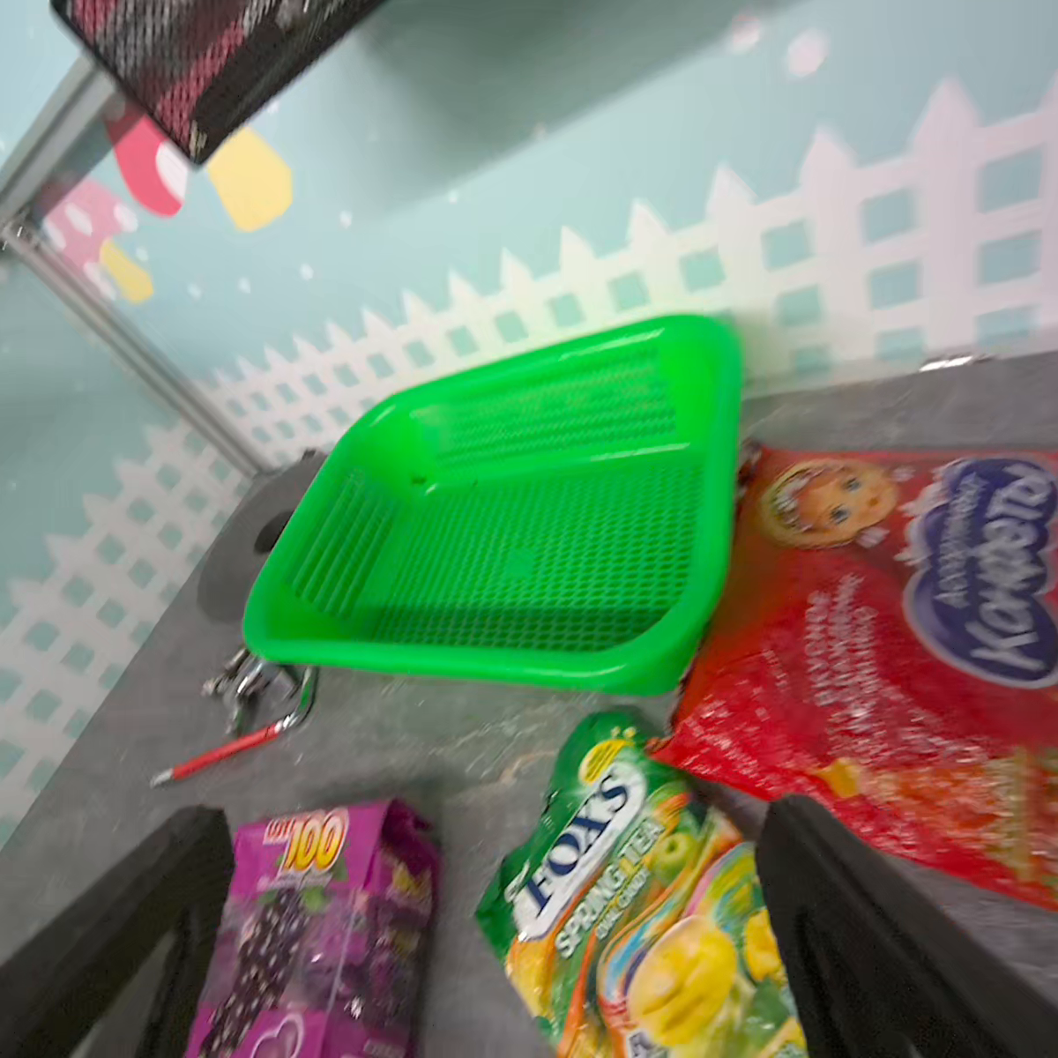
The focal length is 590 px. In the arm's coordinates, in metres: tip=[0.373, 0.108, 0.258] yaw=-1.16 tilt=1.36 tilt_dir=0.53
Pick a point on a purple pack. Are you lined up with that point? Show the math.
Purple pack: at (319, 924)
Where the gripper would land if it went straight down: below the picture
Error right in the picture ≈ -0.212 m
Error up in the picture ≈ 0.070 m
Picture right, in the arm's axes = (cos(yaw), sin(yaw)) = (cos(-1.16), sin(-1.16)) = (0.399, -0.917)
Picture up, in the arm's axes = (-sin(yaw), cos(yaw)) = (0.917, 0.399)
Move = error right · picture right + error up · picture up = -0.212 · (0.399, -0.917) + 0.070 · (0.917, 0.399) = (-0.020, 0.222) m
New position = tip + move = (0.373, 0.108) + (-0.020, 0.222) = (0.353, 0.330) m
Length of the move = √((-0.020)² + 0.222²) = 0.223 m
Lined up (within 0.02 m)? 0.223 ≥ 0.02, so no
